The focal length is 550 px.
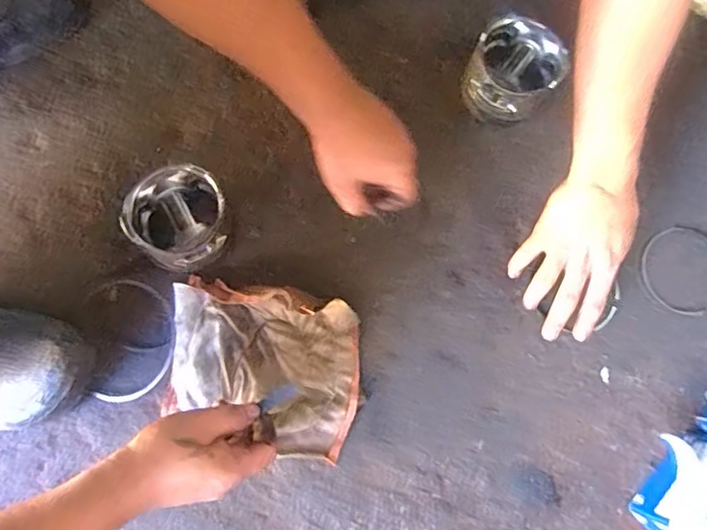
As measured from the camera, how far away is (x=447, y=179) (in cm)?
61.4

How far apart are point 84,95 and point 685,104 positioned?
712 mm

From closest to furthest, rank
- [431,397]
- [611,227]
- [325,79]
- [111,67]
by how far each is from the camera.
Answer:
[325,79]
[611,227]
[431,397]
[111,67]

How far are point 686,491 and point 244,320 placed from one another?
0.444 m

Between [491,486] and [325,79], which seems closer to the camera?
[325,79]

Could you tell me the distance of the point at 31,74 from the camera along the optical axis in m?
0.621

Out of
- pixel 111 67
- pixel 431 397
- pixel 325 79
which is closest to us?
pixel 325 79

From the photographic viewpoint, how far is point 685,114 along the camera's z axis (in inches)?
25.79

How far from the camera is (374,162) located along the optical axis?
0.482 metres

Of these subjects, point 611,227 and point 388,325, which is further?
point 388,325

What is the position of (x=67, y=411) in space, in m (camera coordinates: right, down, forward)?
(-0.287, 0.147, 0.551)

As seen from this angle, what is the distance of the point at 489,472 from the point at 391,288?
0.211 m

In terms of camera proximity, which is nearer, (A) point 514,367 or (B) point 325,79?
(B) point 325,79

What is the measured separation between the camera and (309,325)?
0.568 m

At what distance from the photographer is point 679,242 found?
615 mm

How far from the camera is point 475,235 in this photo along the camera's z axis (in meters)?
0.607

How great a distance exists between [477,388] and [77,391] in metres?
0.404

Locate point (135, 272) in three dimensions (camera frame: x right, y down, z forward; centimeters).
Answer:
(-22.9, 0.8, 57.1)

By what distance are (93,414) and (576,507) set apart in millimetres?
495

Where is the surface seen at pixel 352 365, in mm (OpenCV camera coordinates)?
(-1, 103, 567)

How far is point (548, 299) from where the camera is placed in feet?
1.925

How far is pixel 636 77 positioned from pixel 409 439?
388 mm

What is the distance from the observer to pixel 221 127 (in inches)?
24.43
